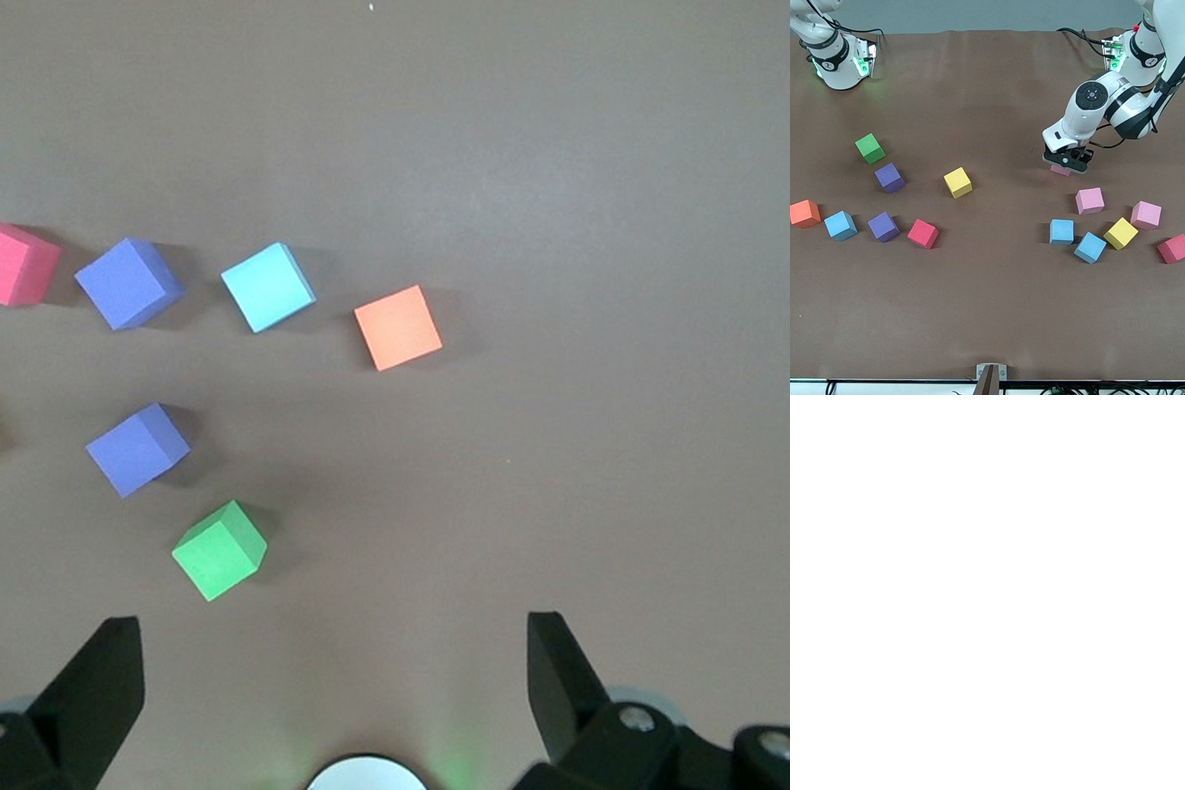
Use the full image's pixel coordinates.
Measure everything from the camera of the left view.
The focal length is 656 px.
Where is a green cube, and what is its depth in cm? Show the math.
Location: (220, 550)
Edges: (188, 574), (256, 527)
Apparent span = √((256 − 188)² + (574 − 527)²) = 83 px
Real span ≈ 7.9 cm
Distance = focal length × real span ÷ apparent span = 656 × 7.9 ÷ 83 = 62.4 cm
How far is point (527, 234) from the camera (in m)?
0.628
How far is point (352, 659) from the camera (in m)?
0.703
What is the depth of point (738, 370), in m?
0.646
